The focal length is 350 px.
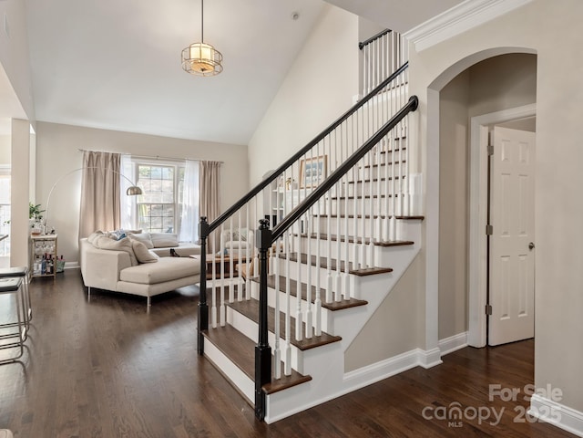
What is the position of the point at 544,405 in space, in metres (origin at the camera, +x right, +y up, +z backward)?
(1.52, -1.12, -2.12)

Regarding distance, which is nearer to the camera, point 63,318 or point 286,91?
point 63,318

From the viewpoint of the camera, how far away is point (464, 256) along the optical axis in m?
3.29

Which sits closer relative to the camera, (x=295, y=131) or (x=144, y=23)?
(x=144, y=23)

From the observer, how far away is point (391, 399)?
233 centimetres

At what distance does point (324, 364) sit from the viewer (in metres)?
2.29

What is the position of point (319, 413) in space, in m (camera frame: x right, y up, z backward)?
(0.17, -1.19, -2.16)

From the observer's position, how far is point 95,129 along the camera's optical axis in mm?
7316

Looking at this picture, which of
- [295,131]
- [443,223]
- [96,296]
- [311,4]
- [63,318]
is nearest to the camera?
[443,223]

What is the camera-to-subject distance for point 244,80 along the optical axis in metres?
7.13

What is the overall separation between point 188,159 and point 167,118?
108cm

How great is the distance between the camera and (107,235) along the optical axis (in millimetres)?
5480

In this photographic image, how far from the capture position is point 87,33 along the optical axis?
17.9 ft

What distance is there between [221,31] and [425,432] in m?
6.29

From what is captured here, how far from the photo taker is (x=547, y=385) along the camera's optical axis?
2105 mm

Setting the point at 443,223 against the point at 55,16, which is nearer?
the point at 443,223

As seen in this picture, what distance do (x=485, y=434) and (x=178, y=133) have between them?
7.82 meters

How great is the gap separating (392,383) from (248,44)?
19.6 feet

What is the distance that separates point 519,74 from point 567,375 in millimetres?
2306

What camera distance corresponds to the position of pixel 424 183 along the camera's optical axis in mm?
2857

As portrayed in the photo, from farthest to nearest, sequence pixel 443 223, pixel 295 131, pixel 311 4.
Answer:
pixel 295 131 → pixel 311 4 → pixel 443 223

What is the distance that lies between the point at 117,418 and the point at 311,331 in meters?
1.26

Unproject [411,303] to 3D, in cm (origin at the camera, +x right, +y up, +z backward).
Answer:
(96, -68, -282)
